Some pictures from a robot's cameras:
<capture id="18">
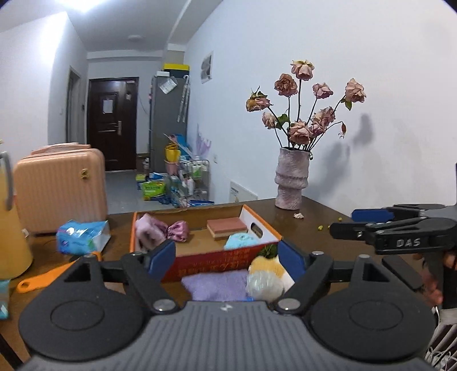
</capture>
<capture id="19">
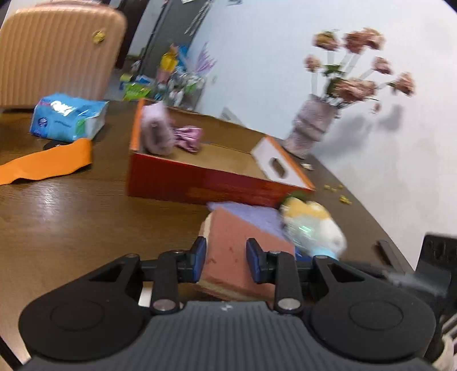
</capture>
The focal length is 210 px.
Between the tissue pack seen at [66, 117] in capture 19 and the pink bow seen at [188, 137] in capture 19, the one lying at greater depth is the pink bow.
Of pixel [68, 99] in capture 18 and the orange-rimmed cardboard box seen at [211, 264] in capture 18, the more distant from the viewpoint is pixel [68, 99] in capture 18.
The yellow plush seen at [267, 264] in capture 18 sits 40.4 cm from the camera.
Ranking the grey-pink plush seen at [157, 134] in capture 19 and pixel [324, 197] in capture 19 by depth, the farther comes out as pixel [324, 197] in capture 19.
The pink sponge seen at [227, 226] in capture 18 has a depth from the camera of 59.9 cm.
